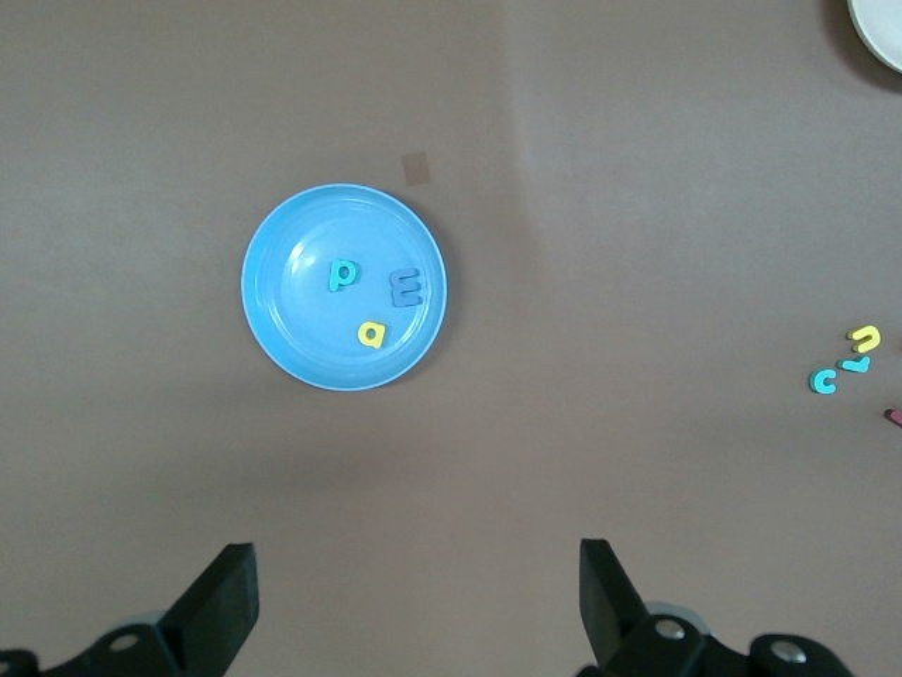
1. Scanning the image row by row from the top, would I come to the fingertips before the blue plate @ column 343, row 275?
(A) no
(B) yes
A
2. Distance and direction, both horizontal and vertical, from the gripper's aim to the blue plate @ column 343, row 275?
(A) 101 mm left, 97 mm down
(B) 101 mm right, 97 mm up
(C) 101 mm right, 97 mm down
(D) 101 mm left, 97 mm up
D
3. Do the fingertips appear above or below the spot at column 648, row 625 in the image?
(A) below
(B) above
B
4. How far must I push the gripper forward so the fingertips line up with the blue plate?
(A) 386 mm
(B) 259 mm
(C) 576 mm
A
